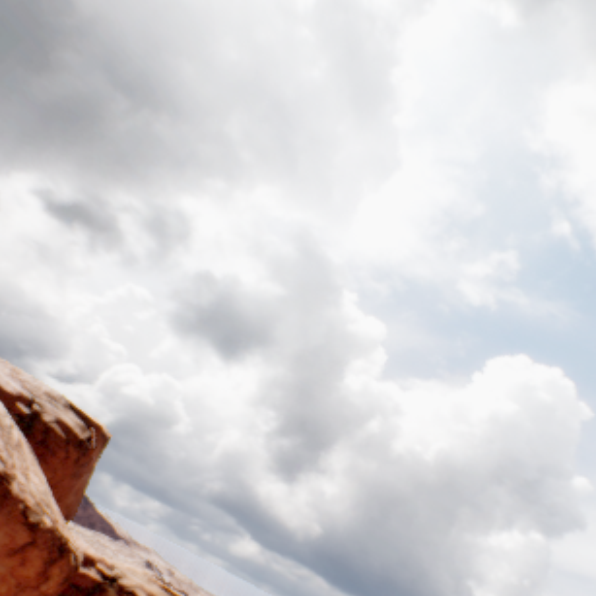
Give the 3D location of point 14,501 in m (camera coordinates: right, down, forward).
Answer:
(-13.48, 10.13, 30.54)

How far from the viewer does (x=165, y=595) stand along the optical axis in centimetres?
5110

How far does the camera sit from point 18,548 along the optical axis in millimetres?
30408

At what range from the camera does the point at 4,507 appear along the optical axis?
3012cm

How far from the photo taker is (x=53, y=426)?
39473 millimetres

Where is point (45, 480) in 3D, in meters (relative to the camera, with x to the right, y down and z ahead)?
(-13.97, 10.60, 35.55)

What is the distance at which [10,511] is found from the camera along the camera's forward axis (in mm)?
30311

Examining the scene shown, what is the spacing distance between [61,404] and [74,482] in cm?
511

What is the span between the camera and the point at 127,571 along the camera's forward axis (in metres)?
51.3

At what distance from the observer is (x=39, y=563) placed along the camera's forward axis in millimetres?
31164

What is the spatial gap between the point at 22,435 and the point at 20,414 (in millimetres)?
1514

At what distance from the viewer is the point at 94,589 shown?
4658cm

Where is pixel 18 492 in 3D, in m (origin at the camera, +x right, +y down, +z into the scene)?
(-13.43, 9.77, 30.91)

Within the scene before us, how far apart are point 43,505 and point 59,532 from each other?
1.61 m

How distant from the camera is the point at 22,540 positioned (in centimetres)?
3057
